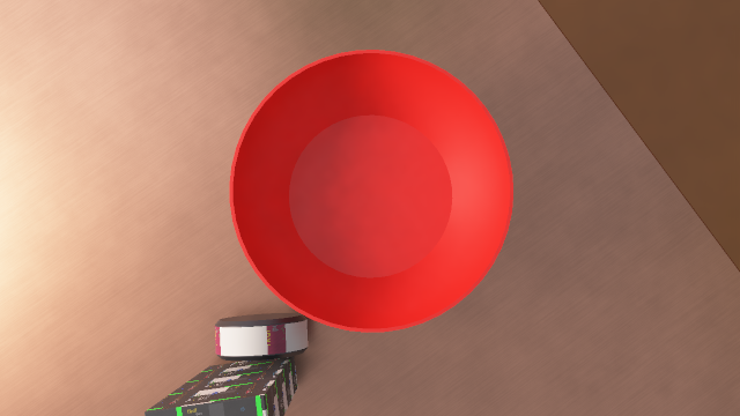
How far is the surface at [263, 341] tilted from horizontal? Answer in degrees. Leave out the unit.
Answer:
10
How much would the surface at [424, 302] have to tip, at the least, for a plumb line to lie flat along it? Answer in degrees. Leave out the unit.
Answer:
30
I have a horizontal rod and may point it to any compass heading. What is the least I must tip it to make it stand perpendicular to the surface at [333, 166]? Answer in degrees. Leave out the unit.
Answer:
90
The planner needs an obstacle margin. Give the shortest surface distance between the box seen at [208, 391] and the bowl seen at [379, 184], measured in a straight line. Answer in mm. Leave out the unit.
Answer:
47
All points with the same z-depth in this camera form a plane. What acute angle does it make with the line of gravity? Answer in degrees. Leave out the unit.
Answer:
86
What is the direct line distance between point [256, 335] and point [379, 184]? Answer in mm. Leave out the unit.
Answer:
195
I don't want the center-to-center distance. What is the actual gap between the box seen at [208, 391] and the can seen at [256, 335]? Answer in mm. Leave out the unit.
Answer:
7
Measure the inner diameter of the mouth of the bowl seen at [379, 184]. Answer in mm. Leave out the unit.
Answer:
250
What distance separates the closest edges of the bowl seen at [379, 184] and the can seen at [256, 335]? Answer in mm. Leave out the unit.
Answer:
10
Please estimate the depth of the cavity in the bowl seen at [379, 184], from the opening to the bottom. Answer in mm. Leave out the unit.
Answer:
68
